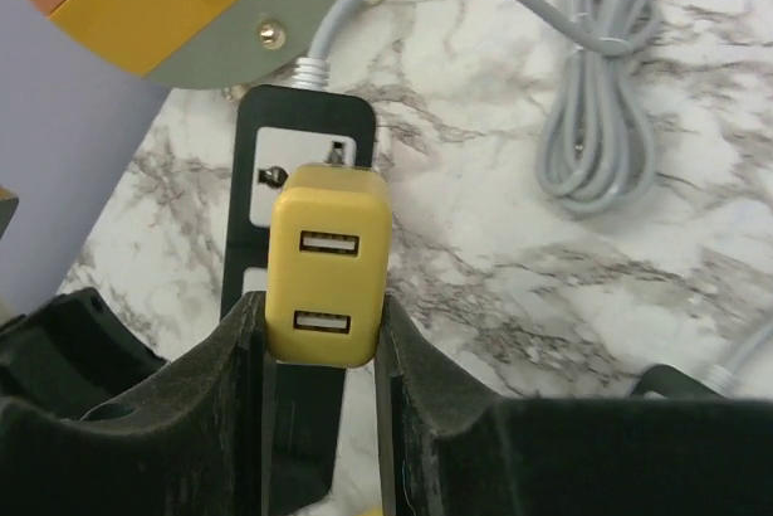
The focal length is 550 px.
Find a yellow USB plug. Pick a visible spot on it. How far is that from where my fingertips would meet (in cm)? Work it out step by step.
Where the fingertips would meet: at (325, 305), depth ≈ 14.9 cm
Yellow USB plug: at (328, 242), depth ≈ 11.5 cm
Ahead = object depth − fingertip depth = 11.5 − 14.9 = -3.4 cm
Right of the fingertips ≈ 0.2 cm
Down from the fingertips ≈ -1.8 cm
Straight-line distance = √(ahead² + right² + down²) = √((-3.4)² + 0.2² + (-1.8)²) = 3.9 cm
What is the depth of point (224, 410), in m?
0.091
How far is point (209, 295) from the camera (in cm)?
46.5
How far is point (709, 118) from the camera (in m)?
0.296
